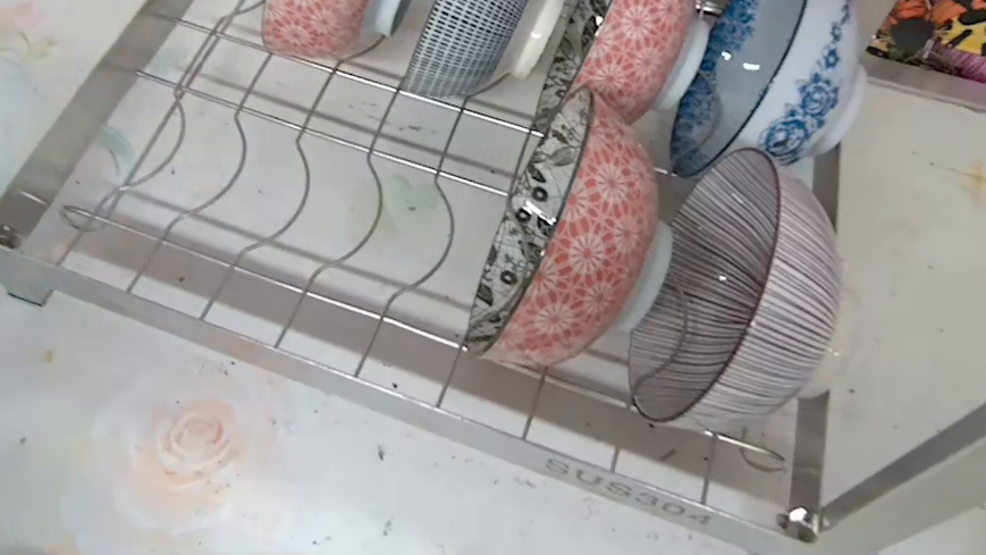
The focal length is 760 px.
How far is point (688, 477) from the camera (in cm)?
35.4
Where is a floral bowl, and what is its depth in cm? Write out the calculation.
Pixel: (584, 243)
Edge pixels: (539, 368), (625, 123)
Size in pixels = √((625 - 539)² + (368 - 123)²) = 260 px
True size ≈ 9.4 cm
Depth = focal length · true size / size in pixels = 760 · 9.4 / 260 = 27.5 cm
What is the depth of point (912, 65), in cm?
51.7
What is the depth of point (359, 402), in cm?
36.8
